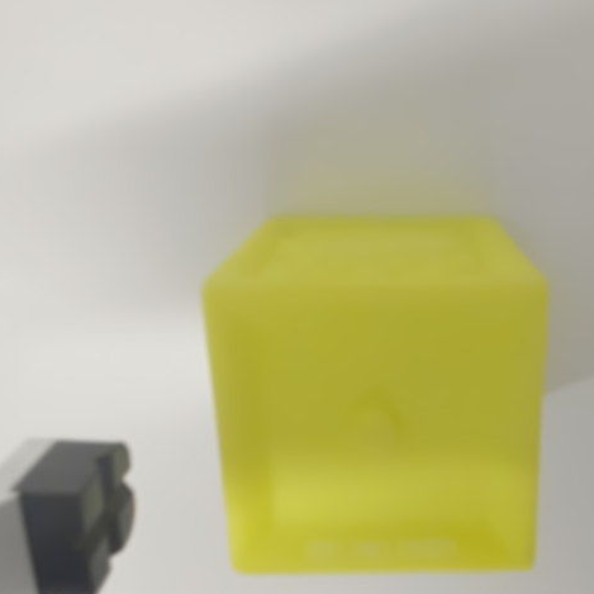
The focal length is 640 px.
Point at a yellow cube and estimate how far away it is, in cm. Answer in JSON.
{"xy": [376, 343], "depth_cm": 9.9}
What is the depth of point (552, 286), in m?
0.151
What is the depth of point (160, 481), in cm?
16.6
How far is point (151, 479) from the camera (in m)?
0.165
